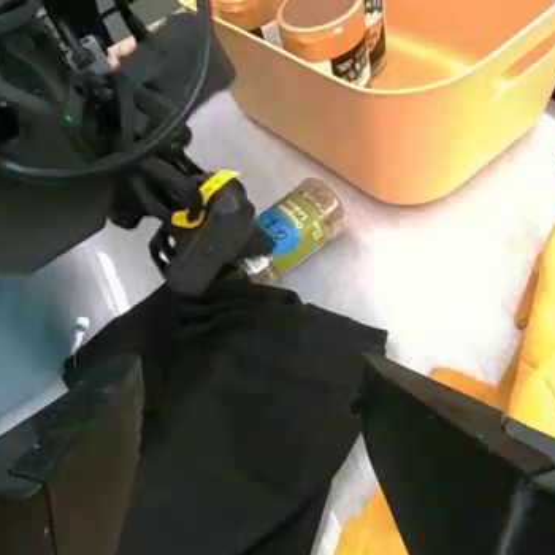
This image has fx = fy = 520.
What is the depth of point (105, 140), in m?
0.250
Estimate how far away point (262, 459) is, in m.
0.282
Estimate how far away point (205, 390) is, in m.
0.301
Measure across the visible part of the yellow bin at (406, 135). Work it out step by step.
Physical size ≈ 23.4 cm
Edge pixels: (238, 102), (547, 102)
Apparent size = 547 − 238 = 309 px
